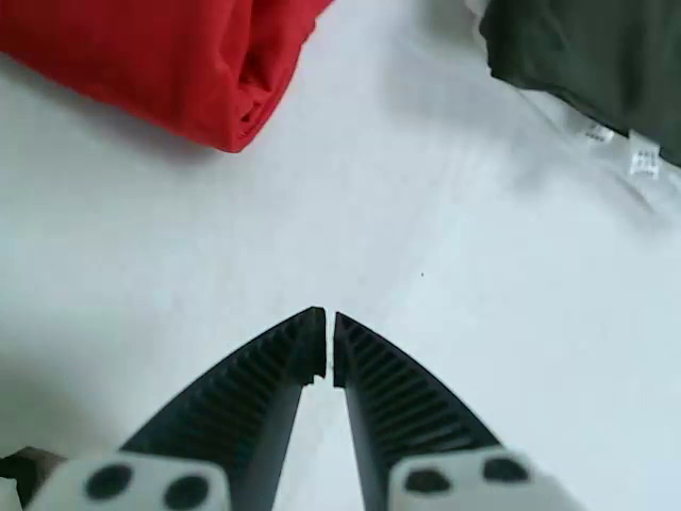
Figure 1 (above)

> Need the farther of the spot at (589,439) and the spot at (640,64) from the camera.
spot at (589,439)
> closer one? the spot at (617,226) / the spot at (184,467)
spot at (184,467)
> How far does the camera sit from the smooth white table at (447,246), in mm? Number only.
200
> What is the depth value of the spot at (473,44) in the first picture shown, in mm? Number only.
188
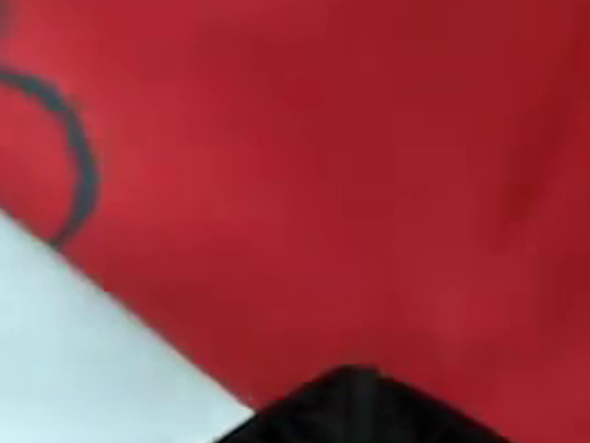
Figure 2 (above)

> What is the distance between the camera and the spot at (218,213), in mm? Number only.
141
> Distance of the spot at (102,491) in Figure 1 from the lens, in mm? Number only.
70
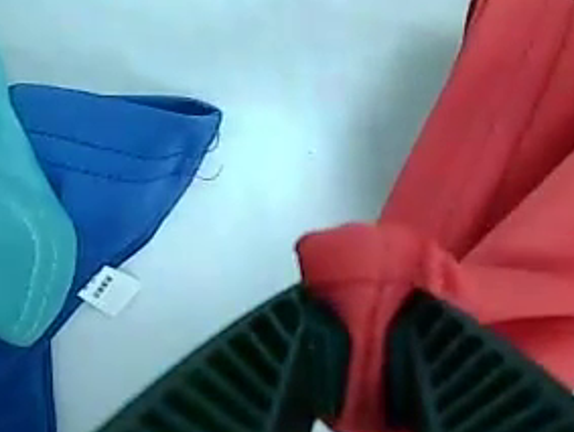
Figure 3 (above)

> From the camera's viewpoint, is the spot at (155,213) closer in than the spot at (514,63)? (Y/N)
N.
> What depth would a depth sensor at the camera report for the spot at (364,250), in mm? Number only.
131
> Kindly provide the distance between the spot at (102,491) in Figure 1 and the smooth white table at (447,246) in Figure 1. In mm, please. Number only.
155
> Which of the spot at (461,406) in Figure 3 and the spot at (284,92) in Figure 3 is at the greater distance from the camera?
spot at (284,92) in Figure 3
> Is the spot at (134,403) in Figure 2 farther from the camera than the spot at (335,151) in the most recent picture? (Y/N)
N.
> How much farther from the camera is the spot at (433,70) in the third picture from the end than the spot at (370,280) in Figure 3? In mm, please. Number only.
58
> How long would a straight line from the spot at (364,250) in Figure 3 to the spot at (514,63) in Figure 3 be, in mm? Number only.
77
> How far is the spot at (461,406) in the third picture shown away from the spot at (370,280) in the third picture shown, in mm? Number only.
31
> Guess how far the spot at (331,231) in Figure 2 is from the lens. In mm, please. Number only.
140
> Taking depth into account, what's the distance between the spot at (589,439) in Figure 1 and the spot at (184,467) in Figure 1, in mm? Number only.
217
